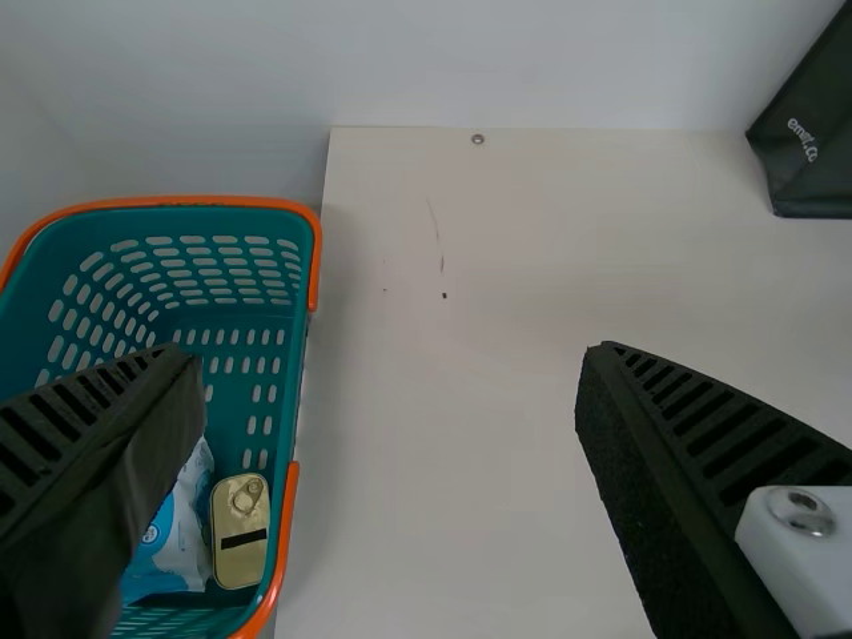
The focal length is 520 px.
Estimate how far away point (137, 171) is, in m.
0.649
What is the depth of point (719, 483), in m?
0.073
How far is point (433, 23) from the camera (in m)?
0.488
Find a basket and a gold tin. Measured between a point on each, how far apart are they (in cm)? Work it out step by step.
Basket: at (173, 203), depth ≈ 49.7 cm
Gold tin: at (241, 530), depth ≈ 48.7 cm
Offset across the image ≈ 31.9 cm
Depth offset = 49.7 - 48.7 = 1.0 cm
Total distance = √(offset across the image² + depth offset²) = √(31.9² + 1.0²) = 31.9 cm
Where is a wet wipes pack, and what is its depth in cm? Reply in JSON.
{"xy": [179, 545], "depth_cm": 47.7}
